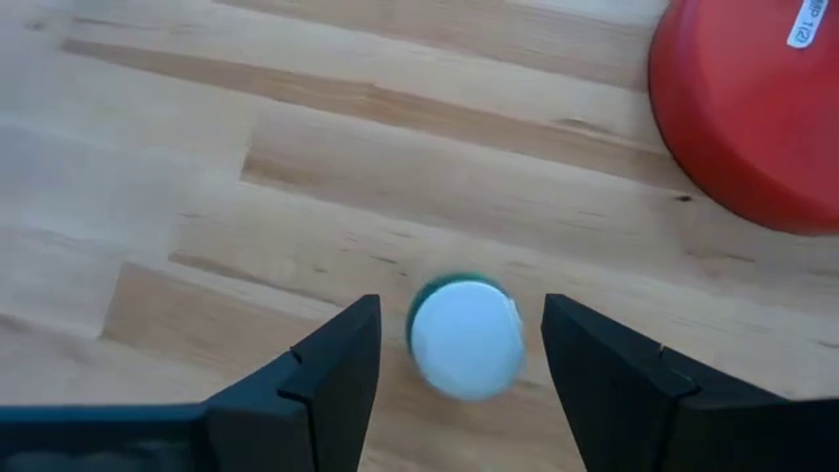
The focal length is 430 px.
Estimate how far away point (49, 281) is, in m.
0.208
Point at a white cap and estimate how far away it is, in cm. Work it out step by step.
Position in the image: (467, 346)
Edges: (467, 281), (467, 399)
Size in the image = 399 - 281 = 118 px
True size: about 2.7 cm
Depth = focal length * true size / size in the image = 430 * 2.7 / 118 = 9.8 cm
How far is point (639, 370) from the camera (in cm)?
6.5
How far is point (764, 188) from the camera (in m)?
0.184
